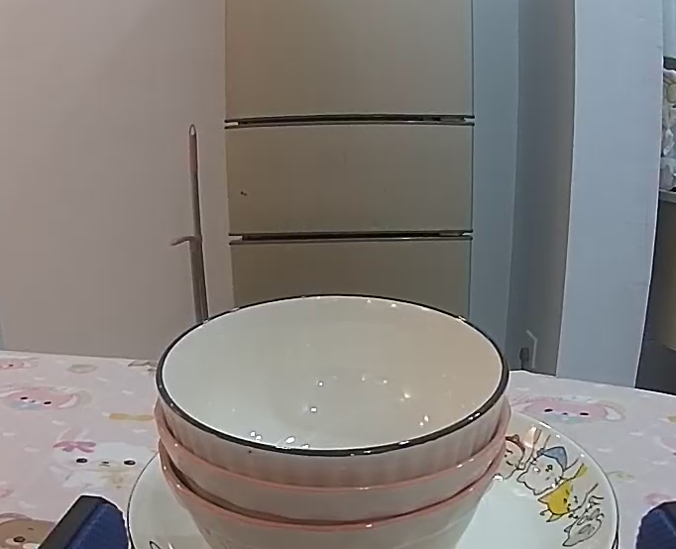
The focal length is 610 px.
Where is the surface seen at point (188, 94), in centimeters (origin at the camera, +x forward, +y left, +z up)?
(170.5, 44.0, 53.2)

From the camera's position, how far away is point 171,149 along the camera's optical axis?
1.737 metres

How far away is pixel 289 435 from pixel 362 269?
3.577 feet

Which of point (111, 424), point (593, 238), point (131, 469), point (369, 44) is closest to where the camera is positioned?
point (131, 469)

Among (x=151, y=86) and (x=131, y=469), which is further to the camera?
(x=151, y=86)

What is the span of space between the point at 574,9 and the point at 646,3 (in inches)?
7.60

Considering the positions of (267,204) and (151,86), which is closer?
(267,204)

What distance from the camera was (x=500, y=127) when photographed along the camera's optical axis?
1763mm

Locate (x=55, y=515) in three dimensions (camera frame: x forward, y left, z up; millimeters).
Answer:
(293, 159, -129)

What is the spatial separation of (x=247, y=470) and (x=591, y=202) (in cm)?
136.1

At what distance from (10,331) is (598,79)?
192.8 centimetres

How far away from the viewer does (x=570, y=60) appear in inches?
51.24

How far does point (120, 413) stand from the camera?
42.6 centimetres

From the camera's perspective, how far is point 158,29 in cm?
166.5

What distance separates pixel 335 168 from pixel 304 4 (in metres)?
0.361

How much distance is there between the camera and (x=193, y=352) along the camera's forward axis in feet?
0.707

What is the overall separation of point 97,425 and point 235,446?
0.296 meters

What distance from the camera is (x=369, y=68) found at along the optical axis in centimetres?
121.9

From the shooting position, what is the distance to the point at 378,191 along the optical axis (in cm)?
127.3

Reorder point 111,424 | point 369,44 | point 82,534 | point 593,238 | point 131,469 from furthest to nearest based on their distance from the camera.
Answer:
point 593,238, point 369,44, point 111,424, point 131,469, point 82,534

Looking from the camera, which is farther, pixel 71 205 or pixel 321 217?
pixel 71 205

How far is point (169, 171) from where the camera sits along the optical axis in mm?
1751

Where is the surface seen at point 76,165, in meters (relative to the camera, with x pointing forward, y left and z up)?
(1.751, 0.809, 0.346)
